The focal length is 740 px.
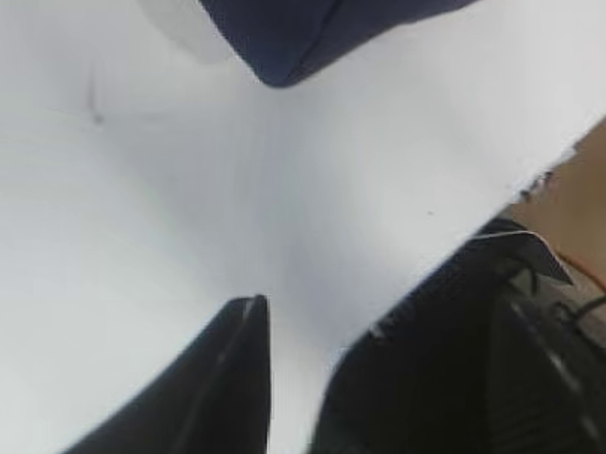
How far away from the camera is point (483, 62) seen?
36.0 cm

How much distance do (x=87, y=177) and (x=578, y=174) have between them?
1.026 metres

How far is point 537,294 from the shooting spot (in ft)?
3.027

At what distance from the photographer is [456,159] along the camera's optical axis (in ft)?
1.175

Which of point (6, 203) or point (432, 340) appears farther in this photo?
point (432, 340)

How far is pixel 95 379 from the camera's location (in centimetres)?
32.4

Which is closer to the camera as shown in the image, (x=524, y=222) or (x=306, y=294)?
(x=306, y=294)

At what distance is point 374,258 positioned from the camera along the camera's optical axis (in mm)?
350

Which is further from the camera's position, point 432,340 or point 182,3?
point 432,340

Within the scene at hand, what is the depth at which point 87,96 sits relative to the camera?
32.0 centimetres

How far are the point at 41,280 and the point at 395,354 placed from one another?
544 mm

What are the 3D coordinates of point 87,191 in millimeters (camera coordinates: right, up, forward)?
(-90, 16, 321)

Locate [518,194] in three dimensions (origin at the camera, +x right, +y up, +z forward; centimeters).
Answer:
(11.0, 1.6, 36.9)

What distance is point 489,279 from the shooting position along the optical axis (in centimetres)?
93.0

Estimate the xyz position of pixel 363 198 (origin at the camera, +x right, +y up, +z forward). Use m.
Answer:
(0.029, 0.013, 0.348)

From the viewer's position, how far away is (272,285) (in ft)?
1.113

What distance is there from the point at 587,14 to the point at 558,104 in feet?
0.173

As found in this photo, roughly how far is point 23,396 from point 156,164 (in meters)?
0.106

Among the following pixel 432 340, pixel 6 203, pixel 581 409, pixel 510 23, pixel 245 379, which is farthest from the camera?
pixel 432 340

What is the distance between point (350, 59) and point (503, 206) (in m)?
0.108

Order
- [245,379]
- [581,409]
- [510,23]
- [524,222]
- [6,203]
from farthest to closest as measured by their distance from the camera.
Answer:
[524,222] > [510,23] > [6,203] > [245,379] > [581,409]

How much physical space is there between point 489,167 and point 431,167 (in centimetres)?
3.2

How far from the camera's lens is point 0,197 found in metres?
0.314
